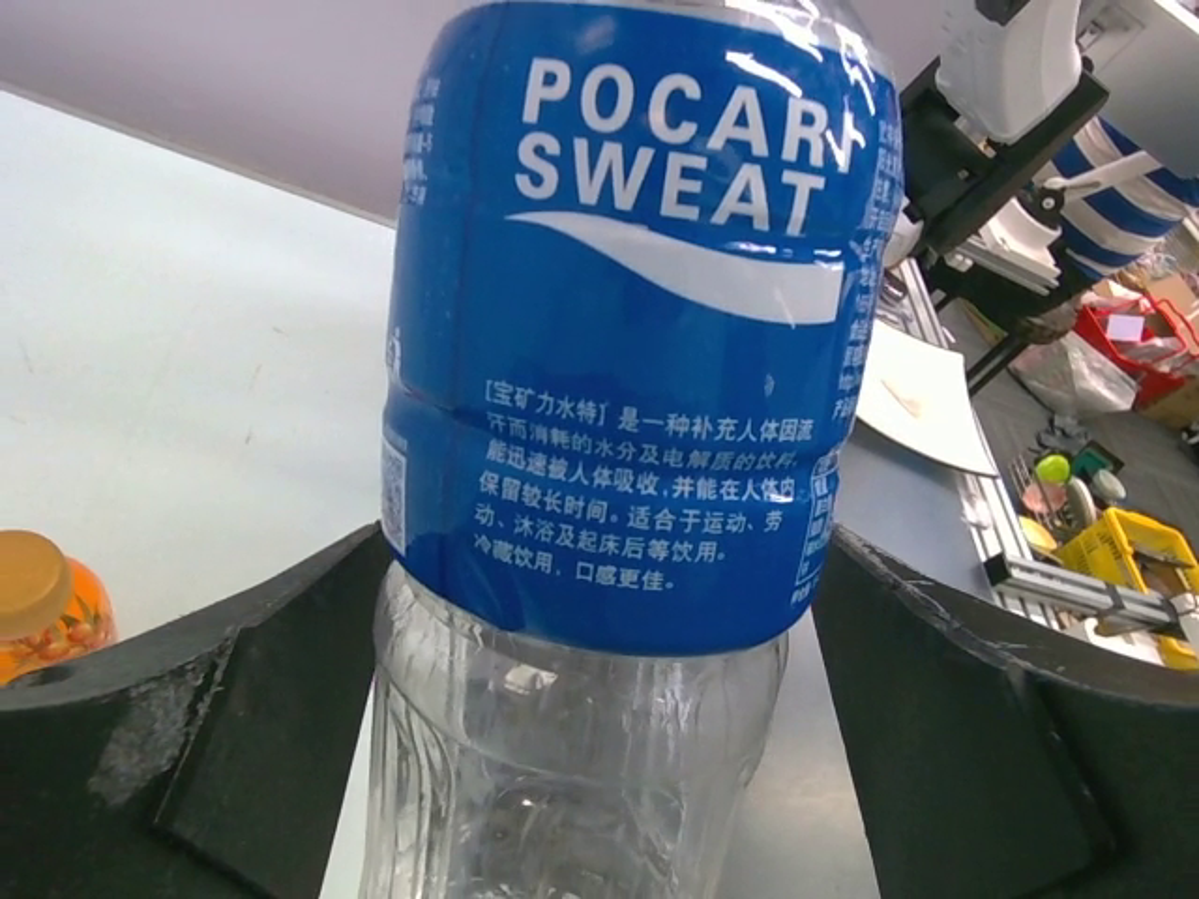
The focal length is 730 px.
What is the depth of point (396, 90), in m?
0.643
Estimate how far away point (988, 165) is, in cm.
44.8
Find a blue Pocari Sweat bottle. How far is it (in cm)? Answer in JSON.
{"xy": [651, 188], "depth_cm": 7.0}
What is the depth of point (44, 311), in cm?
48.8
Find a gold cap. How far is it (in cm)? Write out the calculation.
Position in the image: (34, 570)
Edge pixels: (36, 534), (36, 632)
Span in pixels = 632 - 534 = 98 px
Physical span ≈ 4.0 cm
Distance = focal length × physical span / span in pixels = 730 × 4.0 / 98 = 29.8 cm
